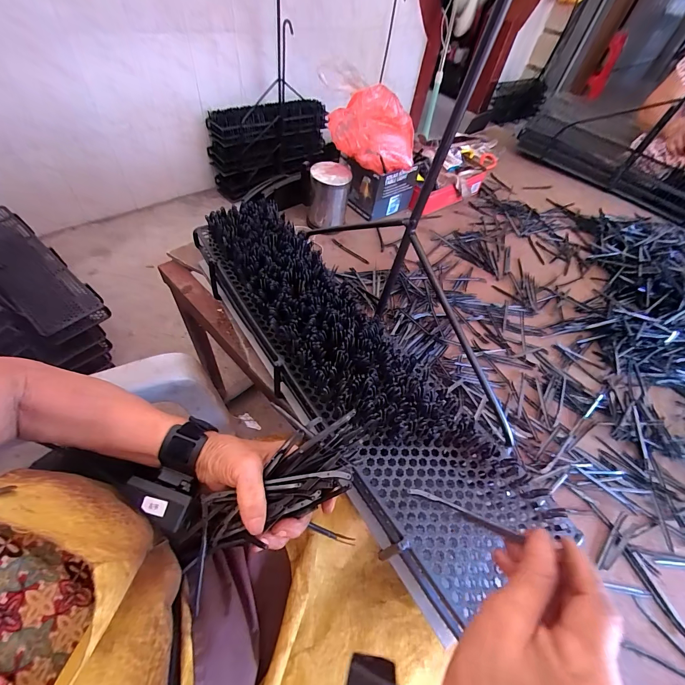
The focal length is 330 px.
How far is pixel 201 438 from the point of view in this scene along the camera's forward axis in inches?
11.90

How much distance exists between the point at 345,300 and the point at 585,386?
17.27 inches

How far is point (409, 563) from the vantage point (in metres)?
0.299

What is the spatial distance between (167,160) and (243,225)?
4.112 feet

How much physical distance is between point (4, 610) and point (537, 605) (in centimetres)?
30.3

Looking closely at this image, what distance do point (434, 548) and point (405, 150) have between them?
699 mm

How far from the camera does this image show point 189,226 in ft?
4.626

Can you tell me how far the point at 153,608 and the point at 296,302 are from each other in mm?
302

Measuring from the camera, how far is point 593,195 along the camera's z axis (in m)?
0.925

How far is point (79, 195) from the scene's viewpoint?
123.2cm

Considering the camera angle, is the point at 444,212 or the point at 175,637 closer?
the point at 175,637

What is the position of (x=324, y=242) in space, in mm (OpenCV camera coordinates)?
(-37, -210, 685)

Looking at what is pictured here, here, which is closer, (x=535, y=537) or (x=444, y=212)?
(x=535, y=537)

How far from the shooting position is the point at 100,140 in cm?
120.0

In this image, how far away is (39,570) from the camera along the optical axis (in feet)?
0.682

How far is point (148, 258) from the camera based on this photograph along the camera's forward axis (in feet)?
4.217

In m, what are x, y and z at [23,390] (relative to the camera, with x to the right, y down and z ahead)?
(-0.269, 0.041, 0.276)

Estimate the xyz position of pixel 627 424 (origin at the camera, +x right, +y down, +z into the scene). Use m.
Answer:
(0.423, 0.122, 0.487)

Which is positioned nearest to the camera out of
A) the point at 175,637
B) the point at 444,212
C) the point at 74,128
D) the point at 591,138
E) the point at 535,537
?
the point at 535,537

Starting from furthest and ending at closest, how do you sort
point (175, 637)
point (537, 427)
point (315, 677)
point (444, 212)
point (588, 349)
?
point (444, 212)
point (588, 349)
point (537, 427)
point (315, 677)
point (175, 637)

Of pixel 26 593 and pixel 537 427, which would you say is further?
pixel 537 427

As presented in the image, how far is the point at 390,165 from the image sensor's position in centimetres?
67.1

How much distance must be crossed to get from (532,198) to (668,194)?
1.190 ft
